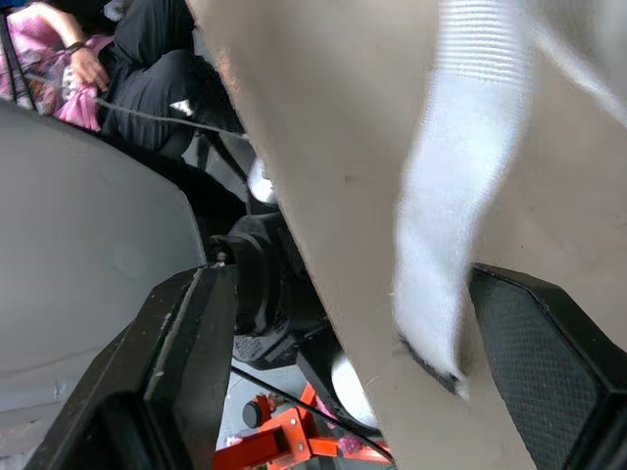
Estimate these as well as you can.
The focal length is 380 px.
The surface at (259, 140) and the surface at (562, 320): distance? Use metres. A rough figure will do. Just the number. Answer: 0.19
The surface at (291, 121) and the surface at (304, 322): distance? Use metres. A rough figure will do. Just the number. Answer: 0.18
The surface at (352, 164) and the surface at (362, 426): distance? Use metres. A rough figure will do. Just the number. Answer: 0.23
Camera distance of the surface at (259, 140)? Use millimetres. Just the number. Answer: 223
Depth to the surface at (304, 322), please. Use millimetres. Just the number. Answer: 329
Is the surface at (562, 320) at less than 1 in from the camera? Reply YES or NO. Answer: NO
